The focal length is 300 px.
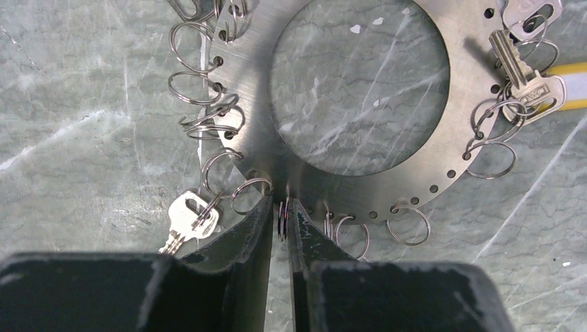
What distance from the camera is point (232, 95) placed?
142 millimetres

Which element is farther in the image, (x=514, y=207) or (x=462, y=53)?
(x=514, y=207)

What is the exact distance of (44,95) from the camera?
0.14 metres

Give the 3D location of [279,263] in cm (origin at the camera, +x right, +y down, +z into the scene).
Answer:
(-0.7, 5.3, 16.6)

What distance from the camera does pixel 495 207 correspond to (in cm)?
16.1

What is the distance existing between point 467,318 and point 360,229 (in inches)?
5.30

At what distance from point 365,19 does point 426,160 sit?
74 millimetres

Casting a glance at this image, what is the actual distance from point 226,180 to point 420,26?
11.8 cm

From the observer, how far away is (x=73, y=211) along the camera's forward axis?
0.508ft

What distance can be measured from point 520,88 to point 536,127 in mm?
30

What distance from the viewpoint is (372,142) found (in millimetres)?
150

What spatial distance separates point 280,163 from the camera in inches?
5.93

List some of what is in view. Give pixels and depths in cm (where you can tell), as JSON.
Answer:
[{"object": "yellow plastic tag", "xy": [571, 86], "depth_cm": 14.2}, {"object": "flat grey steel keyring", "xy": [246, 90]}]

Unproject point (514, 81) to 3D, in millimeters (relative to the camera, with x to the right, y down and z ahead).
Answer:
(101, -39, 135)

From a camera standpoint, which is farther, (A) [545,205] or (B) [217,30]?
(A) [545,205]

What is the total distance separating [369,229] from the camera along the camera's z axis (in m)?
0.16

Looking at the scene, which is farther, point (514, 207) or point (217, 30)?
point (514, 207)

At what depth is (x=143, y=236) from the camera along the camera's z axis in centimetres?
15.9
